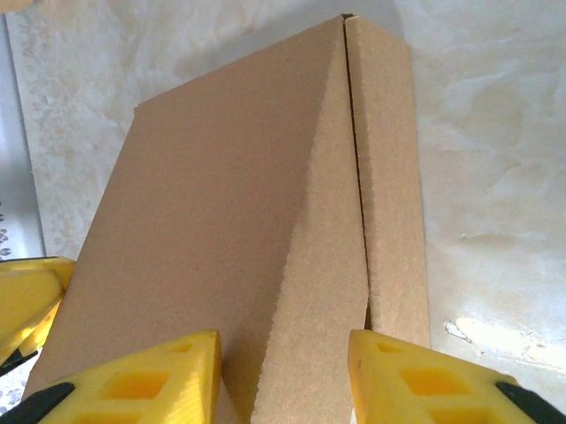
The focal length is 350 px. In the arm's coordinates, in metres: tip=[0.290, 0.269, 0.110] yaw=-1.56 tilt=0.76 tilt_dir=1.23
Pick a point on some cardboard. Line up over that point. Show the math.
Cardboard: pixel (233, 227)
Going straight down, the gripper lands at: (285, 347)
Error right in the picture: about -0.029 m
Error up in the picture: about 0.026 m
Picture right, in the arm's axes = (cos(yaw), sin(yaw)) = (cos(-1.56), sin(-1.56)) = (0.011, -1.000)
Picture up, in the arm's axes = (-sin(yaw), cos(yaw)) = (1.000, 0.011)
Move = error right * picture right + error up * picture up = -0.029 * (0.011, -1.000) + 0.026 * (1.000, 0.011) = (0.026, 0.029) m
Target = tip + move = (0.290, 0.269) + (0.026, 0.029) = (0.316, 0.298) m
Distance to move = sqrt(0.026^2 + 0.029^2) = 0.039 m
Lined up before moving (within 0.02 m)? 0.039 >= 0.02, so no
